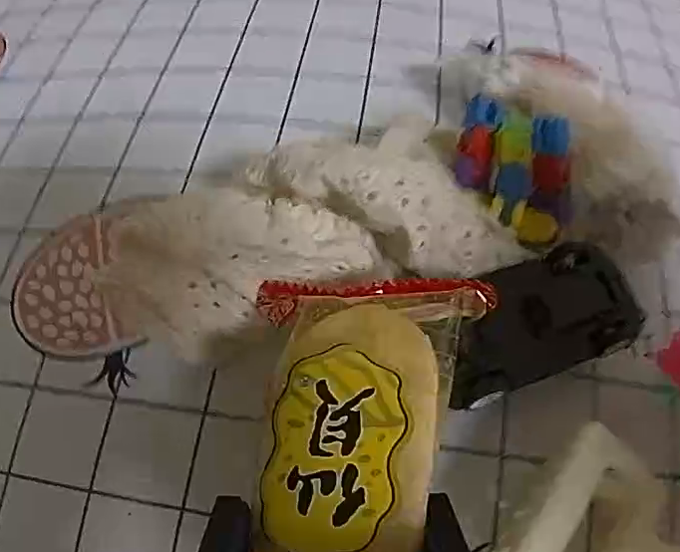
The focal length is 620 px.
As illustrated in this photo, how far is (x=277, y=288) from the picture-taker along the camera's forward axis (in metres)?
0.14

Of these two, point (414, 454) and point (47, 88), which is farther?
point (47, 88)

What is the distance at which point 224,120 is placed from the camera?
233mm

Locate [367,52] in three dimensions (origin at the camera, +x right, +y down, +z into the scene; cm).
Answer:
(1.2, -9.8, 25.6)

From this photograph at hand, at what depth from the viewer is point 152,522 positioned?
0.15 m

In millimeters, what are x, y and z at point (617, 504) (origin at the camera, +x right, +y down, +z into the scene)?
(71, 56, 136)

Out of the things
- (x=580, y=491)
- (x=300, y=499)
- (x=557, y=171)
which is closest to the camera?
(x=300, y=499)

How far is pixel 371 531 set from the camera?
102 millimetres

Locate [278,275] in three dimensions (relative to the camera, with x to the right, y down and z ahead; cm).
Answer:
(-1.4, 0.0, 14.2)

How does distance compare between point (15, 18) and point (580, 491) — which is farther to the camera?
point (15, 18)

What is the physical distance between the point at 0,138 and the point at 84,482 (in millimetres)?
159

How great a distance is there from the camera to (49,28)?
275mm

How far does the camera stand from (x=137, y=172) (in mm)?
220

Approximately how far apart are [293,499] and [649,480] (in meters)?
0.10

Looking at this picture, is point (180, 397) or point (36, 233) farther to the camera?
point (36, 233)

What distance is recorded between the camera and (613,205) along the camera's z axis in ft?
0.60

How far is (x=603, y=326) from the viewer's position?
0.531ft

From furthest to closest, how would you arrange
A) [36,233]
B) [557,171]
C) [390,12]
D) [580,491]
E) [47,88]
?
[390,12] → [47,88] → [36,233] → [557,171] → [580,491]

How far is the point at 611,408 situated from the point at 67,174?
212mm

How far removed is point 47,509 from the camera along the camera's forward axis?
15.6 cm

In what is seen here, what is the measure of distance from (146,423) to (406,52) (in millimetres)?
187

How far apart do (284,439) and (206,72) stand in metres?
0.19

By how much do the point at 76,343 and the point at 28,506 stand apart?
0.06 metres
